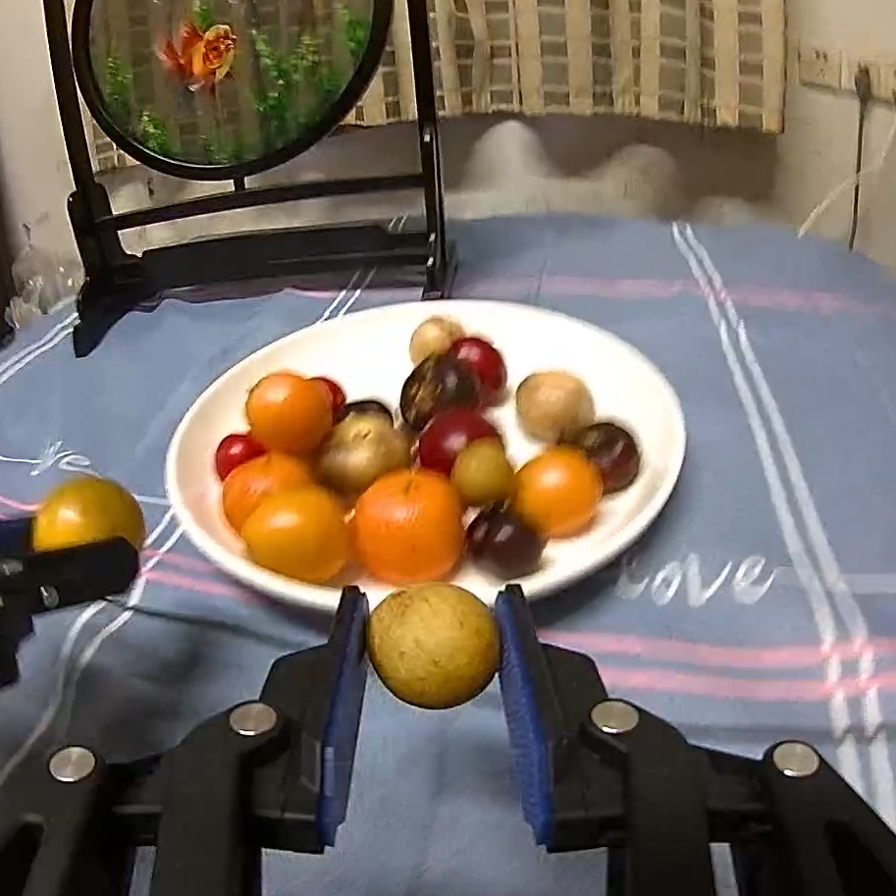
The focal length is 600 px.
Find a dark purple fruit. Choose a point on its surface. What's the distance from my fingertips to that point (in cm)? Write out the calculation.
Where the fingertips would meet: pixel (438, 617), depth: about 12.9 cm
Dark purple fruit: pixel (503, 544), depth: about 22.2 cm
Forward = object depth - fingertip depth = 22.2 - 12.9 = 9.3 cm
Right of the fingertips: about 2.5 cm
Down from the fingertips: about -0.2 cm
Total distance = sqrt(forward^2 + right^2 + down^2) = sqrt(9.3^2 + 2.5^2 + (-0.2)^2) = 9.6 cm
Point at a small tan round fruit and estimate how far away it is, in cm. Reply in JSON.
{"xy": [433, 645], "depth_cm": 10.2}
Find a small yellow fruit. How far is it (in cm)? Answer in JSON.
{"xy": [89, 507], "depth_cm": 16.5}
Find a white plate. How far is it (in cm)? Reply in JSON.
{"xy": [362, 348], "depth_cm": 38.6}
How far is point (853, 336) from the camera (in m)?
0.356
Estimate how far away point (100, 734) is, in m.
0.191
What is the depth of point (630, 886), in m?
0.046
